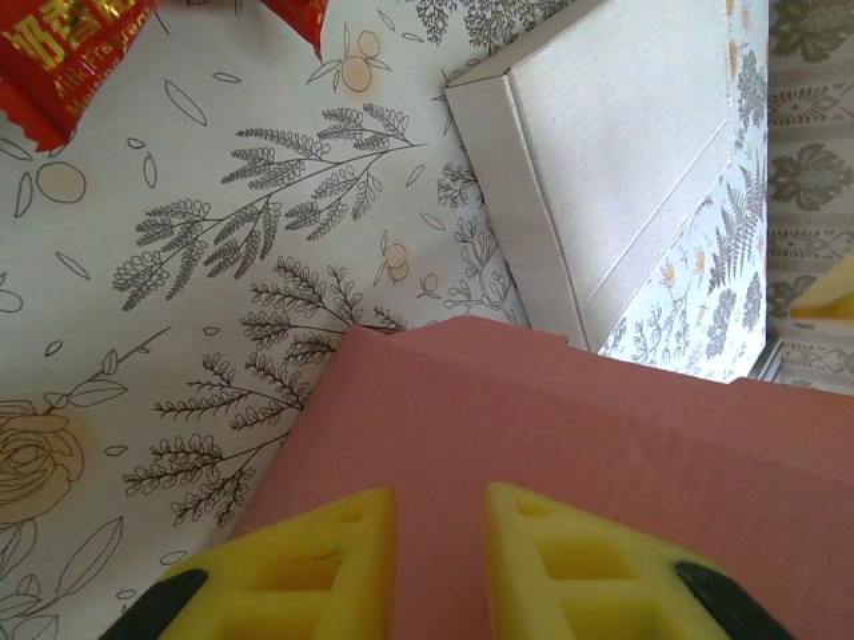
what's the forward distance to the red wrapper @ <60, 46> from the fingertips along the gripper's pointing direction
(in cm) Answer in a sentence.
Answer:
In the pointing direction, the distance still to close between the jaws and the red wrapper @ <60, 46> is 3.1cm.
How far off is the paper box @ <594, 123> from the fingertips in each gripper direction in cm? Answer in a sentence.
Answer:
In the tool frame, the paper box @ <594, 123> is offset from the fingertips by 6.2cm to the right, 5.3cm up and 15.0cm forward.
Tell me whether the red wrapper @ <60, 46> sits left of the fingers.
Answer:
Yes.
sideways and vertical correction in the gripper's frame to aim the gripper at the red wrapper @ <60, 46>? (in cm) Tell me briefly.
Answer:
Shift 6.6cm to the left and 7.6cm up.
